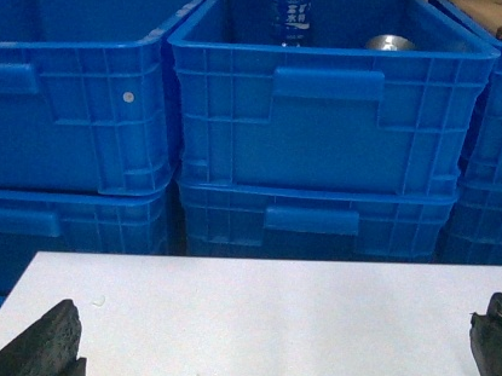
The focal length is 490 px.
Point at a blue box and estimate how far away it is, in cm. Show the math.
Position in the image: (333, 116)
Edges: (181, 81), (478, 93)
Apparent span = √((478 - 181)² + (93 - 81)²) = 297 px
Real span ≈ 29.1 cm
Distance = focal length · real span / apparent span = 490 · 29.1 / 297 = 48.0 cm
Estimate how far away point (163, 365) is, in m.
0.401
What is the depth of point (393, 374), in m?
0.396
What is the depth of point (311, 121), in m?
0.498
